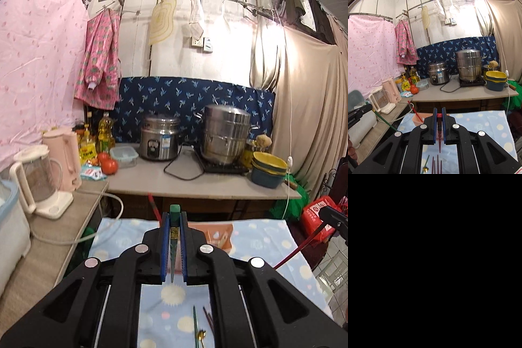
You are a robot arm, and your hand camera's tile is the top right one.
How far is point (379, 133) away from the blue dotted tablecloth at (486, 124), in cm? Return JSON.
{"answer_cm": 68.8}
What is the depth value of point (379, 92), in cm? Return JSON.
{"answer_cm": 58.9}
Looking at this photo, is point (414, 52) or point (379, 133) farther from where the picture was taken? Return JSON.
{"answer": "point (414, 52)"}
What distance is the blue dotted tablecloth at (486, 124) from the camera at, in cm? Return JSON.
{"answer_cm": 38.6}
What's the distance to point (435, 158) from the camera position, in cm? Return JSON.
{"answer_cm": 28.4}
Between point (379, 92) and point (412, 22), how far is it, in cm? Return JSON.
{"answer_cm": 126.3}
depth of point (446, 64)
(Unit: cm) Return JSON.
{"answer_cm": 97.8}
Estimate depth: point (455, 86). (Unit: cm) Return JSON.
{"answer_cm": 88.7}
